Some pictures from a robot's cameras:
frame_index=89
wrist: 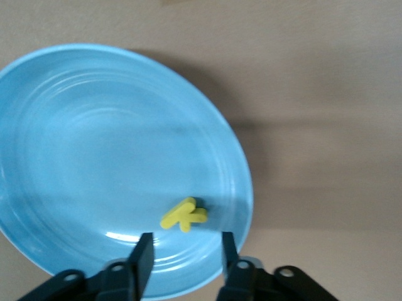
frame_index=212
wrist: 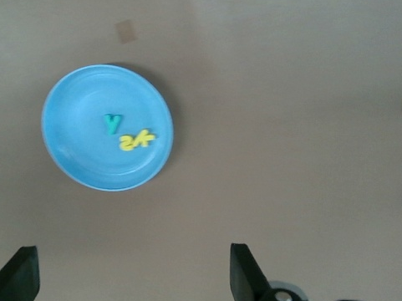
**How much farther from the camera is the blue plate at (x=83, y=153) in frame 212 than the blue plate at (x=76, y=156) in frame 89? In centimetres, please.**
34 centimeters

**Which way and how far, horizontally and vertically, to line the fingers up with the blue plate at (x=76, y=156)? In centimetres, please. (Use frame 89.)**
left: 8 centimeters; up: 6 centimeters

